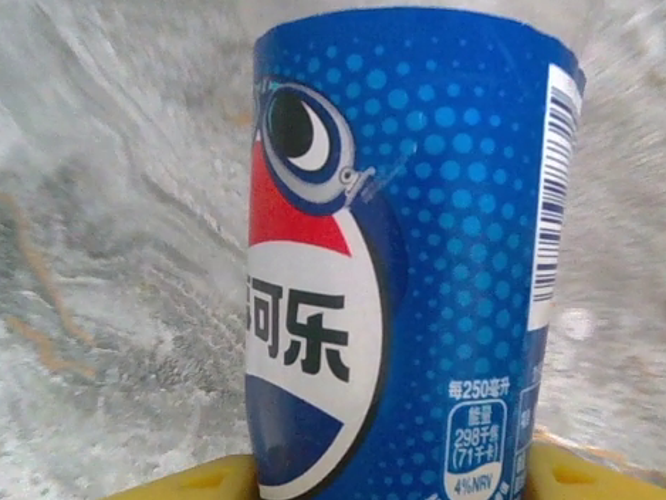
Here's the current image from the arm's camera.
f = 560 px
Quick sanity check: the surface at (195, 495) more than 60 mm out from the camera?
yes
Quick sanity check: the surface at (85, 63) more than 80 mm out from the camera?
yes
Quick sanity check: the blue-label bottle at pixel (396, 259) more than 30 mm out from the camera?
yes
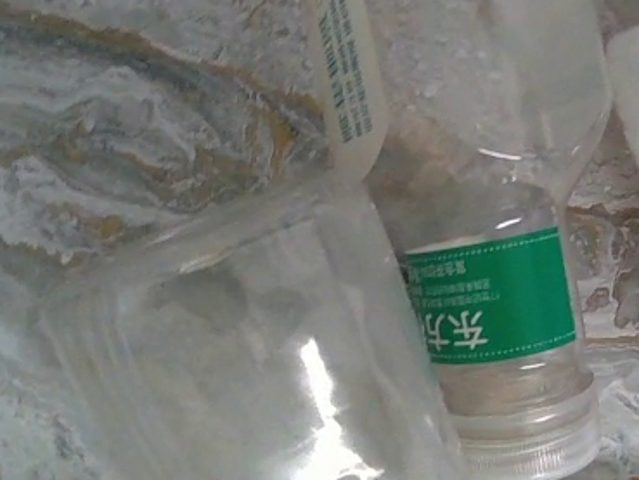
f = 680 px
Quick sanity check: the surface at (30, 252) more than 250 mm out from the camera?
no
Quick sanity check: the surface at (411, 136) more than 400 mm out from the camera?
no
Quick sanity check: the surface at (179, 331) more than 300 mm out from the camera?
no
